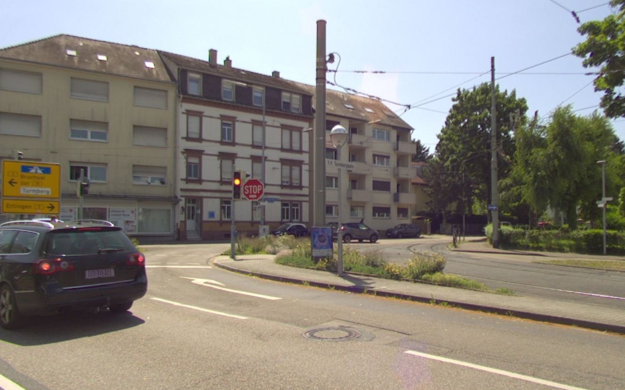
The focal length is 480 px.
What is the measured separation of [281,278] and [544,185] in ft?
68.9

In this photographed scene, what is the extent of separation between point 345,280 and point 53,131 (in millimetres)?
31409

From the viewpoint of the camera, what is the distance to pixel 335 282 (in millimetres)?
10948

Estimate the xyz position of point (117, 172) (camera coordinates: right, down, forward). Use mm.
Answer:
(-14560, -1586, 37062)

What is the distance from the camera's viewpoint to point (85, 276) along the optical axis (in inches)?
268

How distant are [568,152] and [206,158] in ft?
88.8

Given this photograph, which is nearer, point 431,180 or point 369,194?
point 369,194

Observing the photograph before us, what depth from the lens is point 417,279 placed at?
1091 cm

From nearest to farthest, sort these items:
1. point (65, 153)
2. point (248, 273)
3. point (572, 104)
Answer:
point (248, 273) → point (572, 104) → point (65, 153)

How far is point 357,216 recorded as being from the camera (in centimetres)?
4991

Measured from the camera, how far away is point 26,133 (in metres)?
34.9

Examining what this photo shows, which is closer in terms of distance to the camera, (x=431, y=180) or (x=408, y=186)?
(x=408, y=186)

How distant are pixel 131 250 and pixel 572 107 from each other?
2746 centimetres

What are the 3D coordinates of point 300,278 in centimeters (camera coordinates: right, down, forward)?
(-28, 203, 1202)

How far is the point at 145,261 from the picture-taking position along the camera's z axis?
7.71 metres

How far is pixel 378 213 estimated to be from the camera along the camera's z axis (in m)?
51.8

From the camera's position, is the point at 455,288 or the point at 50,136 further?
the point at 50,136

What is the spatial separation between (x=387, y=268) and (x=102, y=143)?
30766mm

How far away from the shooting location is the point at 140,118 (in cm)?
3813

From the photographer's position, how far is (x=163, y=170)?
38782 millimetres

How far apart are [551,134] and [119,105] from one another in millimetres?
31845

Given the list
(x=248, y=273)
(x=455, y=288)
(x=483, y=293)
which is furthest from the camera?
(x=248, y=273)

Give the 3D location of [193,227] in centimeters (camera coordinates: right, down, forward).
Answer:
(-986, 263, 4081)
